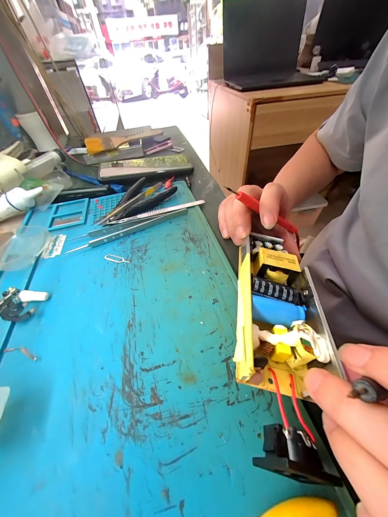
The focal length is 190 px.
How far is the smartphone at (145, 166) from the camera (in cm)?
35.8
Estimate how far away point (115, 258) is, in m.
0.217
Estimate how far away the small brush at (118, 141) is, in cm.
42.3
